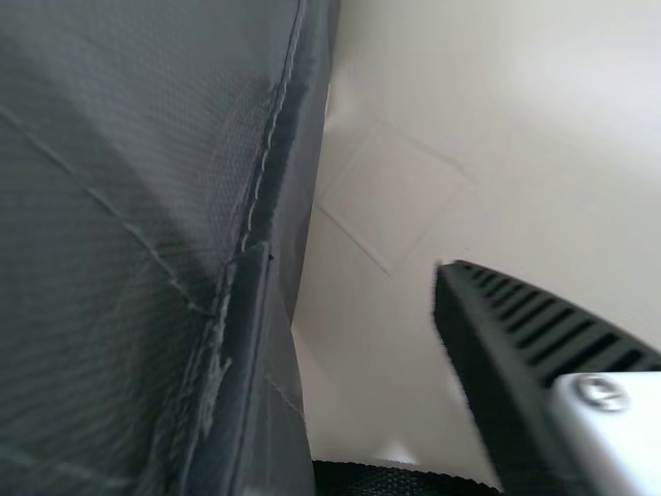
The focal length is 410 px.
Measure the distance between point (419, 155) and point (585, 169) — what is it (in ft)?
0.215

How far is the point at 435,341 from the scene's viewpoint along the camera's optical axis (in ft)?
0.497

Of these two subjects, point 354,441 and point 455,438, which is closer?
point 455,438

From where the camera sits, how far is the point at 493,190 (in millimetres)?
154

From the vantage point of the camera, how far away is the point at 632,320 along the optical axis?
117mm

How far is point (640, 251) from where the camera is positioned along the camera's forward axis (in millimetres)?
120

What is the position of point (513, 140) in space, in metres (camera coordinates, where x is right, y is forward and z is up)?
(0.070, 0.155, 0.041)

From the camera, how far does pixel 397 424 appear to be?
0.151 metres

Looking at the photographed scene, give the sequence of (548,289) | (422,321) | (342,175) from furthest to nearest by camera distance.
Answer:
1. (342,175)
2. (422,321)
3. (548,289)

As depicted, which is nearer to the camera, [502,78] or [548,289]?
[548,289]

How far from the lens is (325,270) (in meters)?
0.195

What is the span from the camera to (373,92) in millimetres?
209

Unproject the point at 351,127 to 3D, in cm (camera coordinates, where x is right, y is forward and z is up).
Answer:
(1.1, 21.2, 6.3)

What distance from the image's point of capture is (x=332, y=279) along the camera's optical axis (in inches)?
7.50

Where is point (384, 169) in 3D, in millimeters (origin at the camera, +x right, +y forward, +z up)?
(25, 190, 36)

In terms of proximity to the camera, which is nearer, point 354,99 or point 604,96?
point 604,96

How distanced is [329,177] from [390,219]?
4.8 centimetres

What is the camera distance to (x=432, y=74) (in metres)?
0.189

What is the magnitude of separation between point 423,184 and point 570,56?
0.071 m

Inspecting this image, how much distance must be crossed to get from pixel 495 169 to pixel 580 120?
3.2cm

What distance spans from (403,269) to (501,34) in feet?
0.357

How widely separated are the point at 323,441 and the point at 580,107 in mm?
161

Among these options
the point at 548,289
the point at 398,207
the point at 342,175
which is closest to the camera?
the point at 548,289
